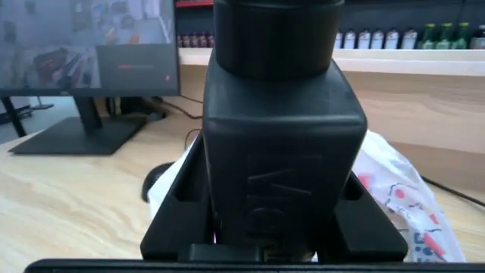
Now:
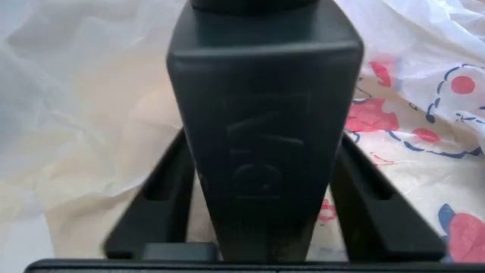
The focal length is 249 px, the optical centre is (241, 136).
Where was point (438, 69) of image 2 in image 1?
[387, 184]
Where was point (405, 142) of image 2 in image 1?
hidden
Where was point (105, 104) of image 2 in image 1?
hidden
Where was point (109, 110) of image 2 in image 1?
hidden
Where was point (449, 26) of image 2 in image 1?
[390, 165]
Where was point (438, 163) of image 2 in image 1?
hidden
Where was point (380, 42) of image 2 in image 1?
[361, 167]
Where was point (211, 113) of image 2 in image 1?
on the gripper
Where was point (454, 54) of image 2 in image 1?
[393, 178]
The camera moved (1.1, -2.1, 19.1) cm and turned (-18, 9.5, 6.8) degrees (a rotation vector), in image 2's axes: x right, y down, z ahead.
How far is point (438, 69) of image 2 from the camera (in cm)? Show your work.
Match in image 1: (387, 184)
Lens distortion: small
Without the rotation = (387, 184) rotated by (18, -9.5, -6.8) degrees = (336, 90)
Disparity in x = 336 - 438 = -102 px
Pixels from centre = 336 - 241 = 95 px
Depth = (focal length · move right - pixels from centre · move ahead) / disparity = (249 · 1.1 - 95 · 19.1) / (-102) = (273.9 - 1814.5) / (-102) = -1540.6 / (-102) = 15.1 cm
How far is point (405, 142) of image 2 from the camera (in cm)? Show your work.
Match in image 1: hidden, so can't triangulate
Estimated depth ≈ 15.9 cm
